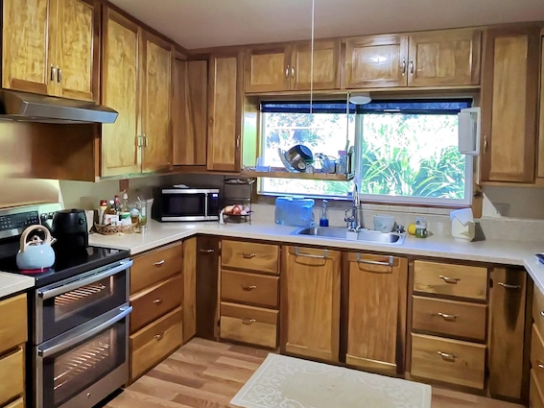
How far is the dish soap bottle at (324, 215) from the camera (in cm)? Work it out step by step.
Opposite edges: (324, 199), (323, 227)
True size ≈ 21.4 cm
Size in pixels = √((324 − 323)² + (227 − 199)²) = 28 px
Focal length ≈ 450 px
Depth = focal length × true size / size in pixels = 450 × 21.4 / 28 = 343.9 cm
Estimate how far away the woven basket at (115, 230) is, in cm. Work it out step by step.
Opposite edges: (90, 230), (140, 229)
True size ≈ 33.4 cm
Size in pixels = √((140 − 90)² + (230 − 229)²) = 50 px
Depth = focal length × true size / size in pixels = 450 × 33.4 / 50 = 300.6 cm
